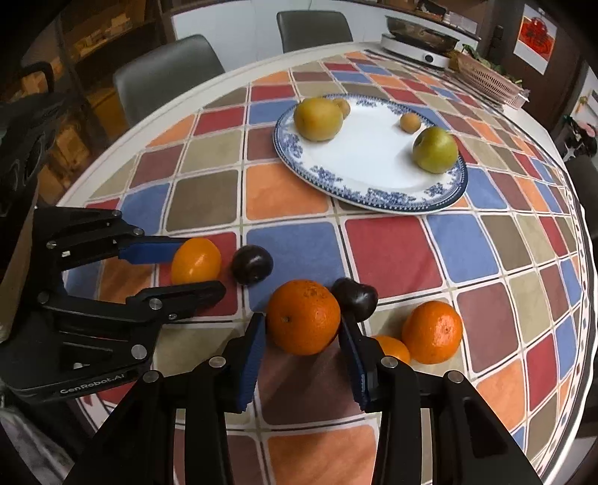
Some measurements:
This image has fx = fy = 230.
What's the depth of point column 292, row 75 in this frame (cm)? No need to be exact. 34 centimetres.
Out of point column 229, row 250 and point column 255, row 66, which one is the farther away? Point column 255, row 66.
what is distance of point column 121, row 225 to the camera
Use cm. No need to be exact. 11 centimetres.
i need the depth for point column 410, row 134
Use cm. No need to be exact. 24 centimetres.
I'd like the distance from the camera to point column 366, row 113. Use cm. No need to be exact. 25 centimetres.
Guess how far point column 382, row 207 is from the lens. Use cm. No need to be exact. 17 centimetres.
